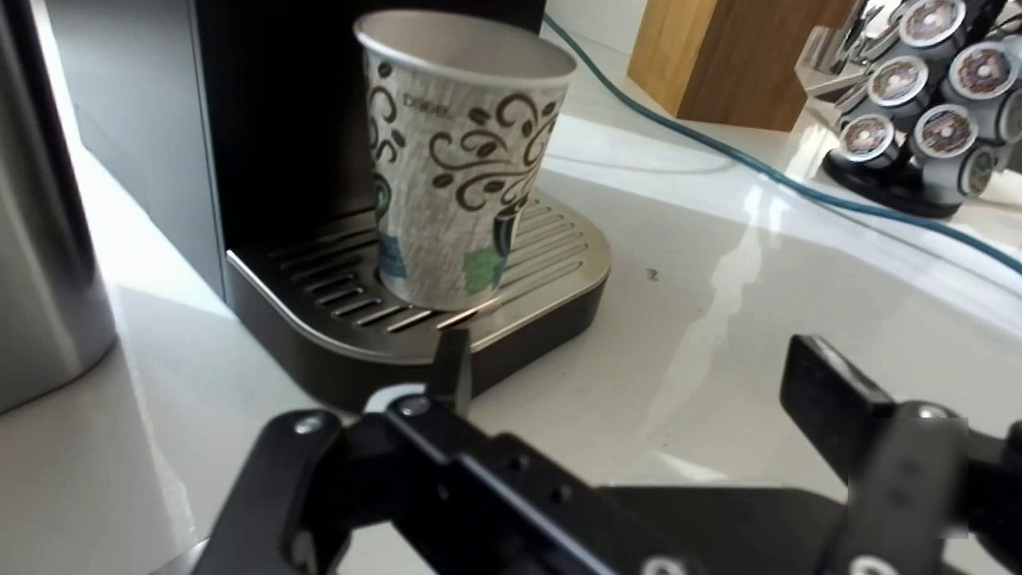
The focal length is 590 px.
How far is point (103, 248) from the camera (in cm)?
32.5
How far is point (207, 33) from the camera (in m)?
0.222
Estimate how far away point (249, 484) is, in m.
0.092
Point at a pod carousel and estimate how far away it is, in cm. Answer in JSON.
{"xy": [897, 113], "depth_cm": 59.0}
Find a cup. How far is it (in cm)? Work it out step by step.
Location: (464, 168)
Edges: (374, 165), (547, 146)
Span in the image = √((547 − 374)² + (165 − 146)²) = 174 px
Actual span ≈ 7.0 cm
Depth = focal length × actual span / span in the image = 590 × 7.0 / 174 = 23.7 cm
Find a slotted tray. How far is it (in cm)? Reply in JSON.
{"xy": [550, 296], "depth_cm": 30.1}
